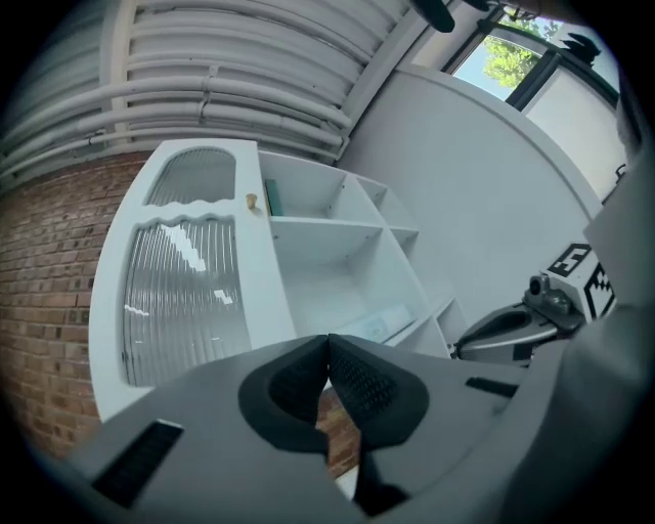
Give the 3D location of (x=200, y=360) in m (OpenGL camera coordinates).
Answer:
(-0.336, -0.270, -0.289)

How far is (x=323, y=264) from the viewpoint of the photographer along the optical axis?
0.644m

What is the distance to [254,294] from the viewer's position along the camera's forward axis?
0.685ft

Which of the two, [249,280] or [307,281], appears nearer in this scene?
[249,280]

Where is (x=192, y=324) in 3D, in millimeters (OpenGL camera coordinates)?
(-369, -183, -321)

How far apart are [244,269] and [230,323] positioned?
0.899 ft

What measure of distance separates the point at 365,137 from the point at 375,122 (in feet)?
0.507

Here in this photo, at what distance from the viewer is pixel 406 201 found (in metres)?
0.913

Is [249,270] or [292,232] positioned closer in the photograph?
[249,270]

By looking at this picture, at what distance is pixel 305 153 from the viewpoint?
1175 mm

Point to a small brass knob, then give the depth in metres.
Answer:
(252, 202), 0.277 metres

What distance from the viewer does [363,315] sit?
1.967 feet

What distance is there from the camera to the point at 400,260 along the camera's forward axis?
494mm

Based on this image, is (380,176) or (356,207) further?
(380,176)

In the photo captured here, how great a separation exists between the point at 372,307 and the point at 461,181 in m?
0.812

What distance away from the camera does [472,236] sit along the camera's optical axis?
2.042 ft

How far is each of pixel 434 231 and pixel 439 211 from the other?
0.399 ft

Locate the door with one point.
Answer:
(184,298)

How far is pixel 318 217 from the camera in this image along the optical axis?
2.559ft
